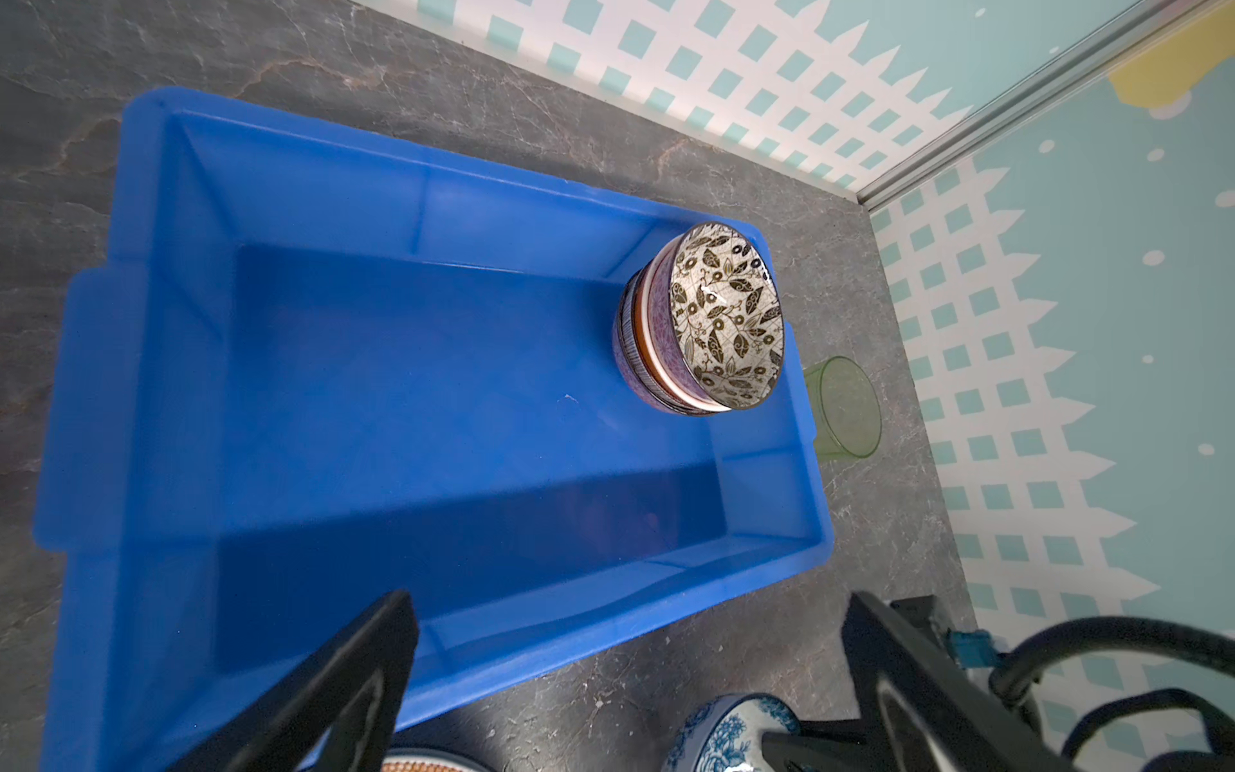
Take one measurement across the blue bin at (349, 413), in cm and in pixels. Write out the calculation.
Real size ≈ 24.0 cm
Opposite edges: (421, 147), (440, 713)
Size in the image = √((440 - 421)² + (713 - 147)²) = 566 px
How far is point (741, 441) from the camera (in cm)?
36.4
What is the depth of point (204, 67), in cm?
26.9
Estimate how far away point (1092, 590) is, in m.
0.495
